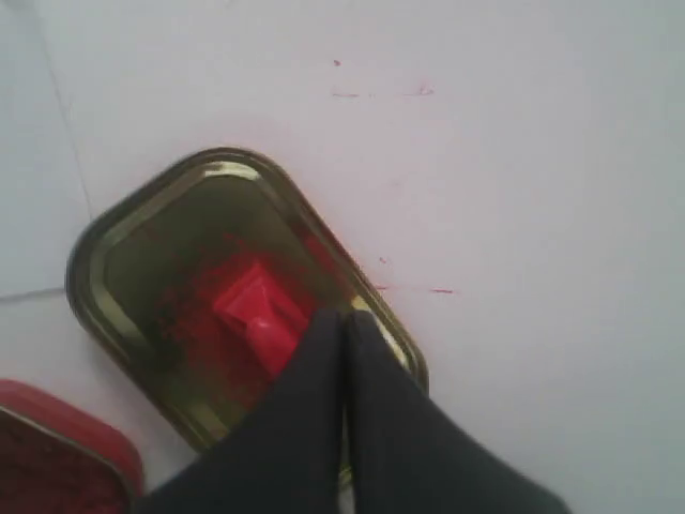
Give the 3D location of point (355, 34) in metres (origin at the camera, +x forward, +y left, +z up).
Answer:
(0.211, -0.006, 0.079)

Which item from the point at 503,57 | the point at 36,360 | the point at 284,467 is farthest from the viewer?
the point at 503,57

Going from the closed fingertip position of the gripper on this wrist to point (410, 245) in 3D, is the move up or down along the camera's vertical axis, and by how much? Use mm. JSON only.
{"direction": "up", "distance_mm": 27}

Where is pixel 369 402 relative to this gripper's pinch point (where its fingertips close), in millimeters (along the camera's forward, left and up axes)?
(-38, -5, 6)

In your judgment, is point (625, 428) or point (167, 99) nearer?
point (167, 99)

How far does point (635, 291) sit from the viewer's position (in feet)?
0.764

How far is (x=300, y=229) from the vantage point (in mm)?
201

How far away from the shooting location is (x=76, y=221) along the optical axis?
0.628 ft

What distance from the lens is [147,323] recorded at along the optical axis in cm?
19.0

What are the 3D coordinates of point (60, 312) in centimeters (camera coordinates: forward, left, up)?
(19.0, 10.0, -2.8)

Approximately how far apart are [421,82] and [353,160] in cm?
4.2

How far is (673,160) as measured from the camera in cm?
23.6

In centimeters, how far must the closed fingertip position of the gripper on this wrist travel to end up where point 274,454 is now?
5.1

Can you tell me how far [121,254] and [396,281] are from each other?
0.341 ft

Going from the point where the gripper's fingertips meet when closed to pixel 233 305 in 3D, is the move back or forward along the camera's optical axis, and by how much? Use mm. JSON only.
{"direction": "forward", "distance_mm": 74}

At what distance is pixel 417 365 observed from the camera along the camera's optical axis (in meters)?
0.209

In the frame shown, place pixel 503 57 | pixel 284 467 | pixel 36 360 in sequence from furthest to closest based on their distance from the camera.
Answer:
pixel 503 57
pixel 36 360
pixel 284 467

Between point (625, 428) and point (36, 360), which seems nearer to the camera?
point (36, 360)

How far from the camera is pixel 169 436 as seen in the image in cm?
19.7

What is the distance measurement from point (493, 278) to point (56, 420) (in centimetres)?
17.0

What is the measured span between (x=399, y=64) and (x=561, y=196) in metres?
0.088

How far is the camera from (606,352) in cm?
23.0

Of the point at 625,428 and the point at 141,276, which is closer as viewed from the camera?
the point at 141,276

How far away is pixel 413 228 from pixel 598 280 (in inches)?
3.39

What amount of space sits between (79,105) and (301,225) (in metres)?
0.091

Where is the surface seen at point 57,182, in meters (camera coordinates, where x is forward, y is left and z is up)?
(0.190, 0.102, 0.018)

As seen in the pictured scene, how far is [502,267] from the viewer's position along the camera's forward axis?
22.1cm
